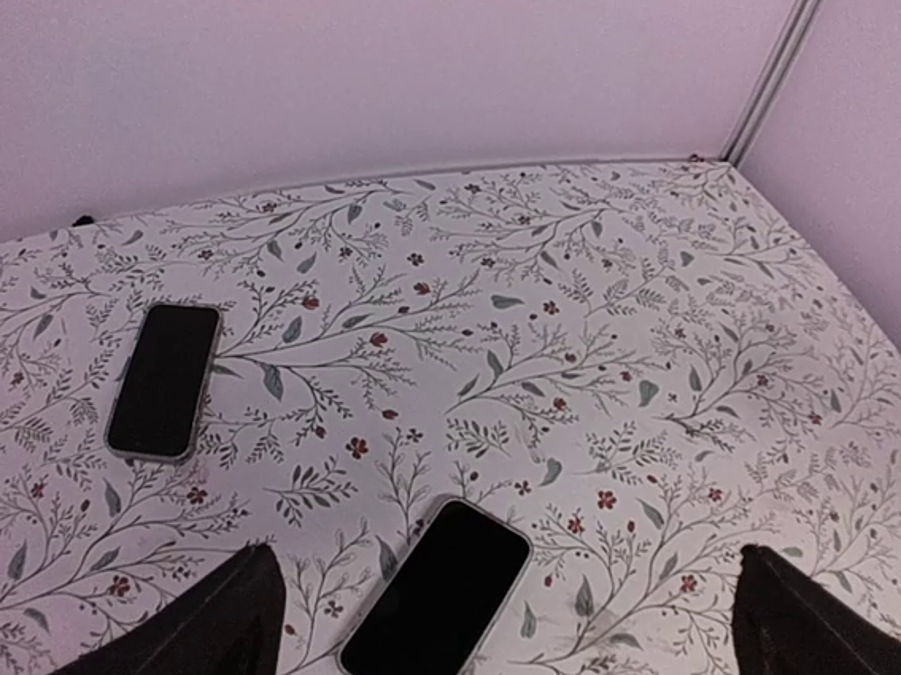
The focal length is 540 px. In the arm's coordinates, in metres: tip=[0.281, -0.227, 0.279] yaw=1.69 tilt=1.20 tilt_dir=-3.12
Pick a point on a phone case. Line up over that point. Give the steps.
Phone case: pixel (442, 499)
Going straight down, the gripper lands at: (401, 671)
Error right in the image: about 0.021 m
Error up in the image: about 0.129 m
Image right, in the arm's axes = (cos(yaw), sin(yaw)) = (cos(1.69), sin(1.69)) = (-0.119, 0.993)
Image up, in the arm's axes = (-sin(yaw), cos(yaw)) = (-0.993, -0.119)
Move = error right * image right + error up * image up = 0.021 * (-0.119, 0.993) + 0.129 * (-0.993, -0.119) = (-0.131, 0.006) m
Target = tip + move = (0.281, -0.227) + (-0.131, 0.006) = (0.150, -0.221) m
Length of the move = sqrt((-0.131)^2 + 0.006^2) = 0.131 m
Lined up to begin with (within 0.02 m)? 0.131 >= 0.02, so no
